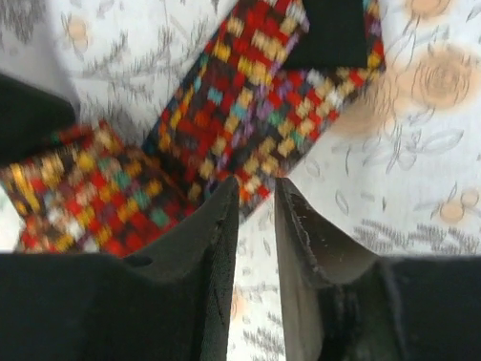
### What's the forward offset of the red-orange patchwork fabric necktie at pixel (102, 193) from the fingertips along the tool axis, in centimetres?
Approximately 1.5 centimetres.

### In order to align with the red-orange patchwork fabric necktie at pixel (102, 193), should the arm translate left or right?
Left.

